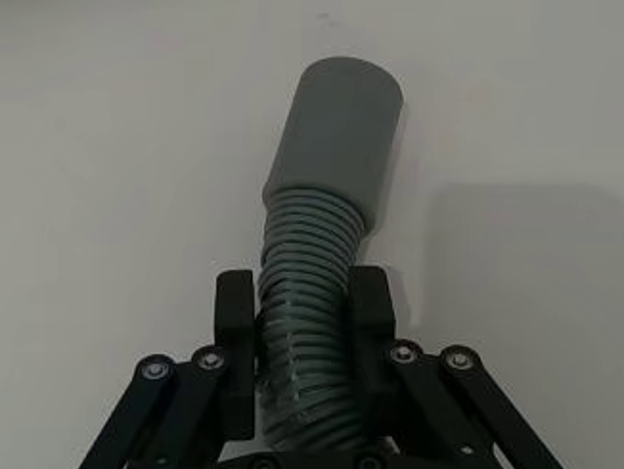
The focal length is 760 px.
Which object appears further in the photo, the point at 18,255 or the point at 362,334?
the point at 18,255

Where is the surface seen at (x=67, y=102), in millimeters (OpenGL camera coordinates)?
(-72, 39, -219)

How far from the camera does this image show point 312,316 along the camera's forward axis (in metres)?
0.162

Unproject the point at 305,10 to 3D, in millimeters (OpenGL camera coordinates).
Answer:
(-2, 67, -223)

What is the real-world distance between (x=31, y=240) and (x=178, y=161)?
0.146ft

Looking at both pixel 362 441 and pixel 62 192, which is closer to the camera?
pixel 362 441

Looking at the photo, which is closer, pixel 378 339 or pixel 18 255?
pixel 378 339

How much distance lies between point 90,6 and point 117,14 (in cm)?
1.1

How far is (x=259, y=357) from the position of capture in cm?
16.3

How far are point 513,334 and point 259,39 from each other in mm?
112

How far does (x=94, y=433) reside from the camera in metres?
0.169

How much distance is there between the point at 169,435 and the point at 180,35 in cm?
13.2

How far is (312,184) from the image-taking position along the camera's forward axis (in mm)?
173

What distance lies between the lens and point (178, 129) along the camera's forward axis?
0.683 feet

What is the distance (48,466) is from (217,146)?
91mm

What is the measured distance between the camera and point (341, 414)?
6.07 inches

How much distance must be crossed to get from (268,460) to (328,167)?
2.96 inches

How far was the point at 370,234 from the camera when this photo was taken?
0.605ft

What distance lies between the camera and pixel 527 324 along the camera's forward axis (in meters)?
0.169

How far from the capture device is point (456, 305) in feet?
0.568

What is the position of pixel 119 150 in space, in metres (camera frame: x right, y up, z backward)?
(-0.054, 0.024, -0.207)
